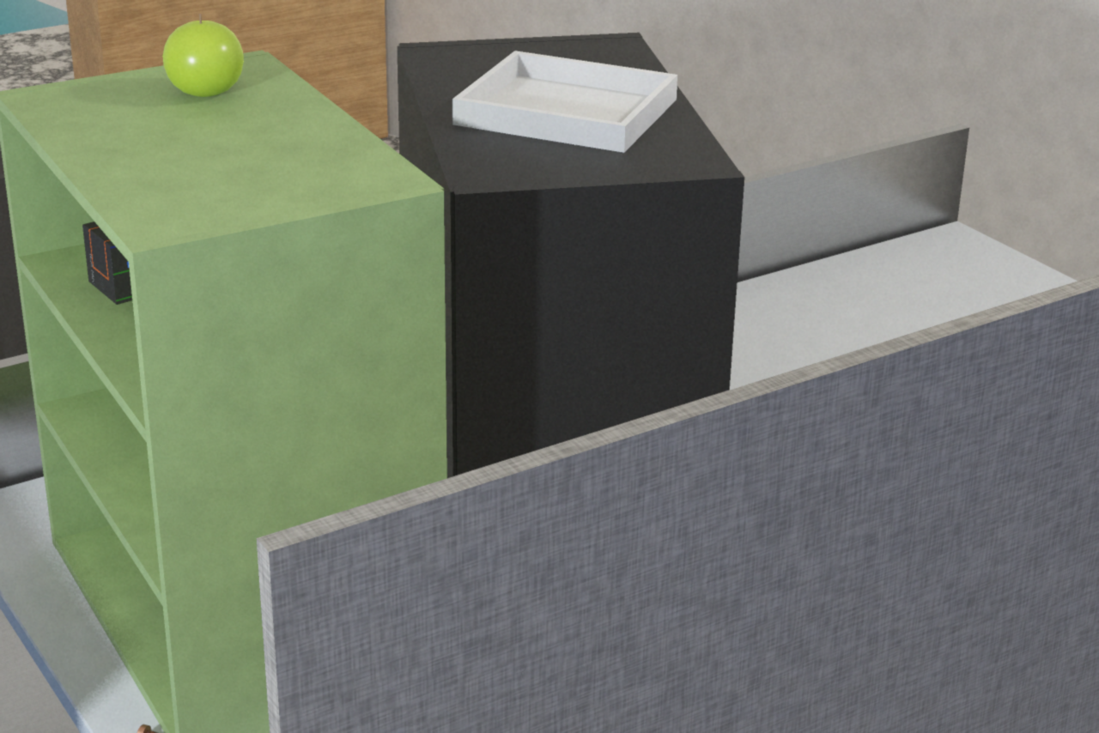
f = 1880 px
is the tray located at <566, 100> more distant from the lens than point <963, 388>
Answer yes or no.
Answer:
Yes
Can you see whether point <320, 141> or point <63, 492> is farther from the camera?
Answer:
Point <63, 492>
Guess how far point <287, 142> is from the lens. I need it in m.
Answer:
Approximately 1.9 meters
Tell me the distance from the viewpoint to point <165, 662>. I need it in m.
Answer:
Approximately 2.0 meters
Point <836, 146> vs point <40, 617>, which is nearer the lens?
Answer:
Point <40, 617>
